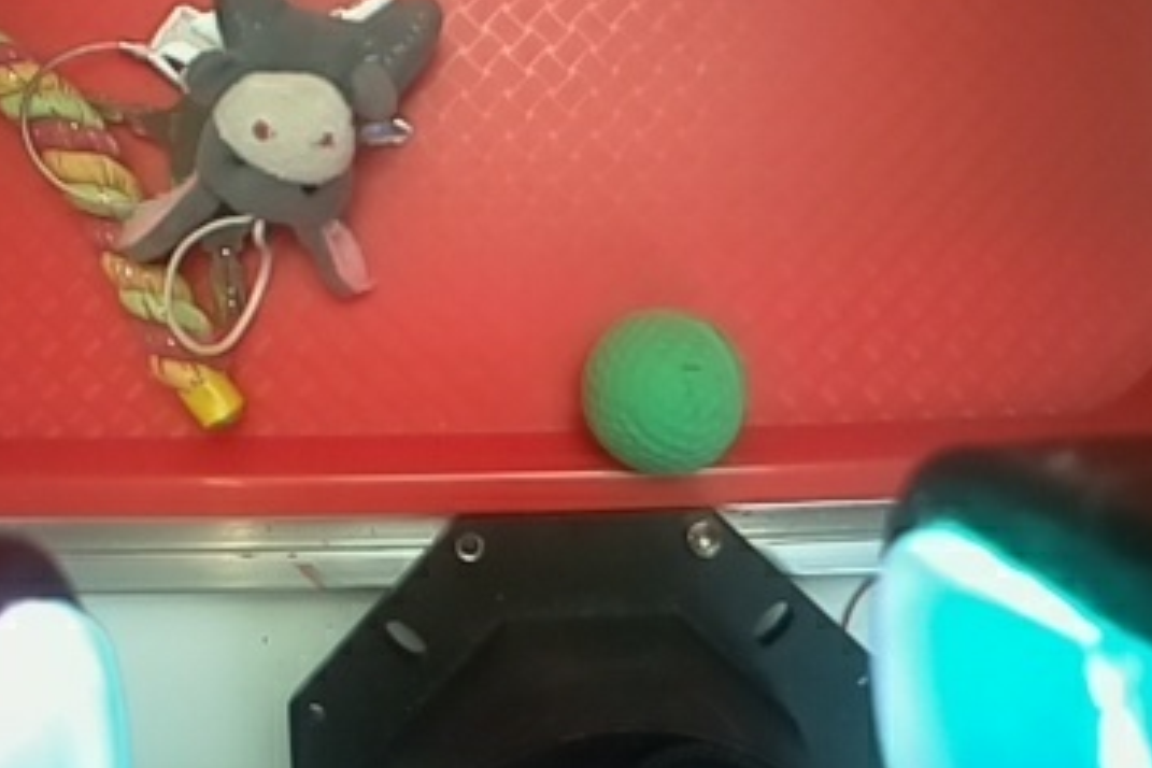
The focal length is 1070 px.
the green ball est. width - 4.0 centimeters
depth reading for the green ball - 25.6 centimeters
